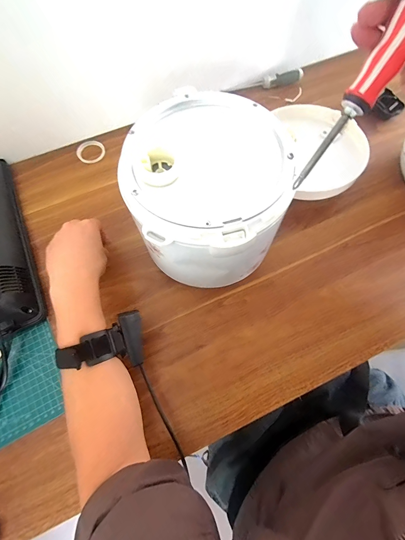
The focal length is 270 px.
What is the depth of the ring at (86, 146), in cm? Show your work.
Opposite edges: (76, 152), (105, 152)
True span ≈ 6.0 cm
Span in pixels = 105 - 76 = 29 px
Distance = focal length · true span / span in pixels = 270 · 6.0 / 29 = 55.9 cm
